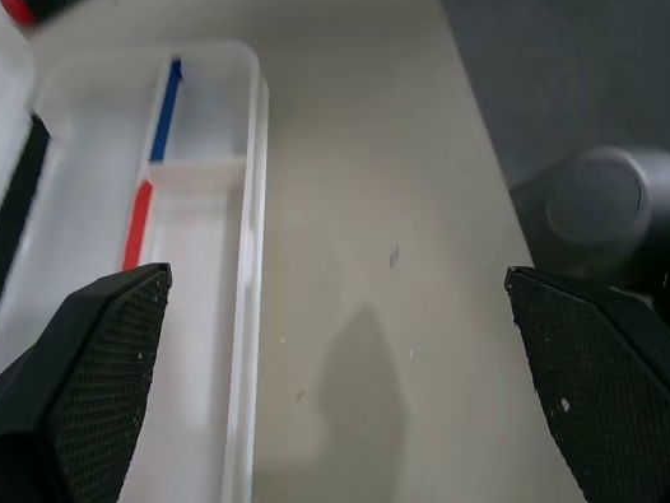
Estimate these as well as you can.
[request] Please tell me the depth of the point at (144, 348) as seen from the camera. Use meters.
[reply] 0.086 meters
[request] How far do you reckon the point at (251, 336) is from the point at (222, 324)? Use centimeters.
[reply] 1.1 centimeters
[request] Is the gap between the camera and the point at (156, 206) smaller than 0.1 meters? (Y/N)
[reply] N
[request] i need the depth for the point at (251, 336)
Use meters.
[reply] 0.146 meters
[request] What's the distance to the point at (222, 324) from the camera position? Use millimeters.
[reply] 151 millimeters
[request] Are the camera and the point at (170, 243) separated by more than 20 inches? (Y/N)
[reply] N
